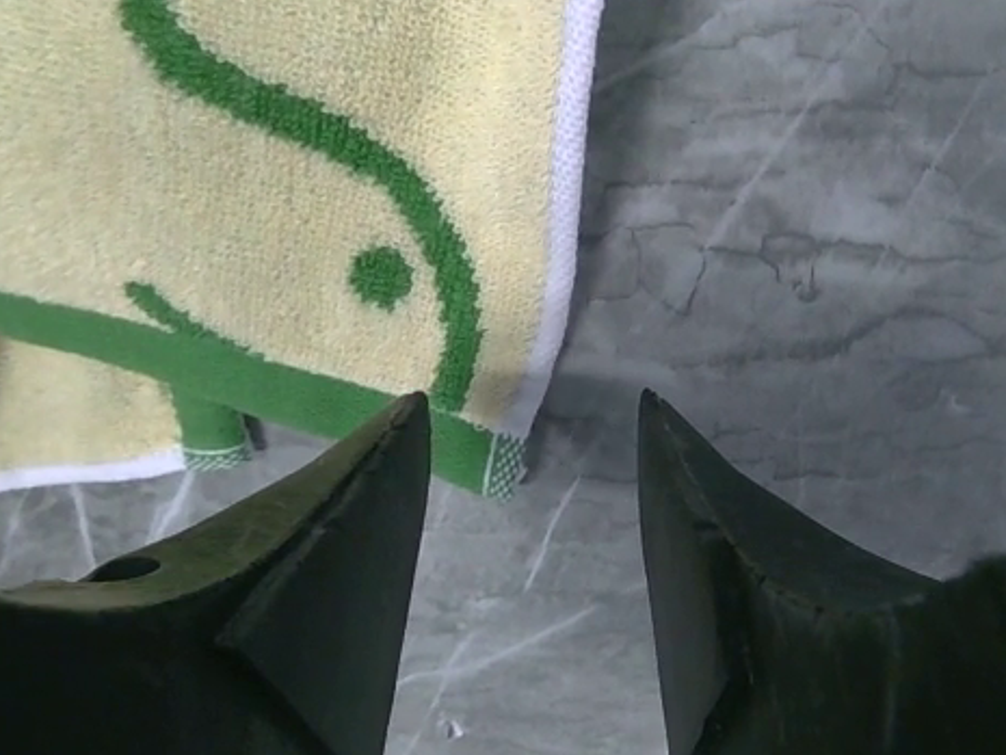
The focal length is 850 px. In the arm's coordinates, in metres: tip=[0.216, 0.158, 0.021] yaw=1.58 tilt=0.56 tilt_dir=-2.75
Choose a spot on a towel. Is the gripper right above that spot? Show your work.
Towel: pixel (223, 74)
Going straight down, the gripper lands at: (544, 394)
Gap right in the image ≈ -0.050 m
Gap up in the image ≈ 0.057 m
Image right, in the arm's axes = (cos(yaw), sin(yaw)) = (cos(1.58), sin(1.58)) = (-0.009, 1.000)
Image up, in the arm's axes = (-sin(yaw), cos(yaw)) = (-1.000, -0.009)
Move = gap right * image right + gap up * image up = -0.050 * (-0.009, 1.000) + 0.057 * (-1.000, -0.009) = (-0.057, -0.051) m
Target = tip + move = (0.216, 0.158) + (-0.057, -0.051) = (0.159, 0.107) m
Distance to move = sqrt((-0.057)^2 + (-0.051)^2) = 0.076 m
Lined up (within 0.02 m)? 0.076 >= 0.02, so no
